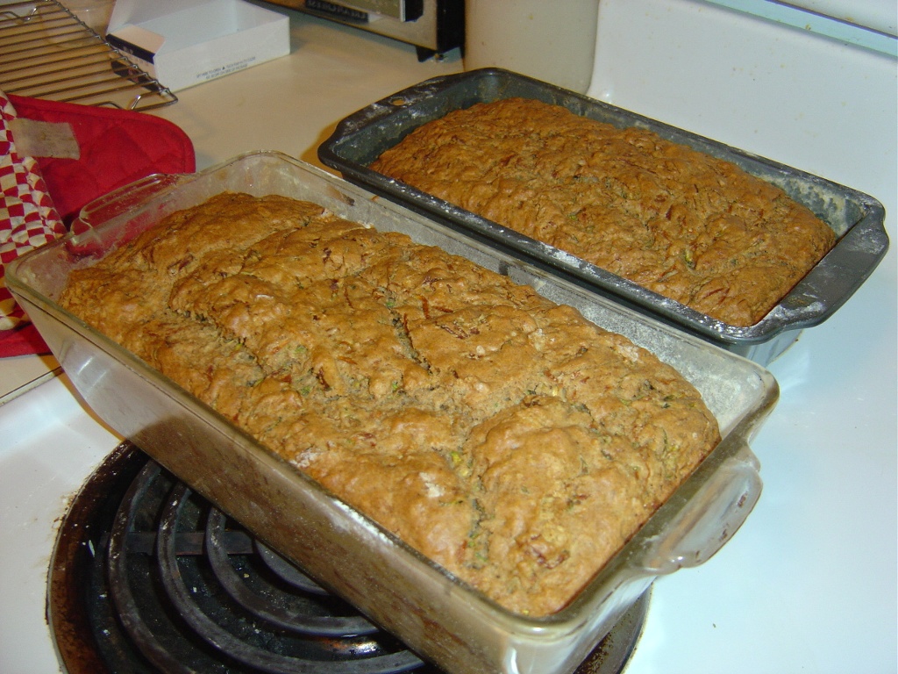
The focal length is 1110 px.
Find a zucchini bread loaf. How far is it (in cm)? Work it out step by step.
Location: (410, 386)
Edges: (114, 252), (662, 498)
Apparent size = sqrt((662 - 114)^2 + (498 - 252)^2) = 601 px
True size ≈ 19.3 cm
Depth = focal length * true size / apparent size = 1110 * 19.3 / 601 = 35.6 cm
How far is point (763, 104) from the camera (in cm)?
51.7
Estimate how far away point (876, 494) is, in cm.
40.8
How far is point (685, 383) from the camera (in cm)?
35.9
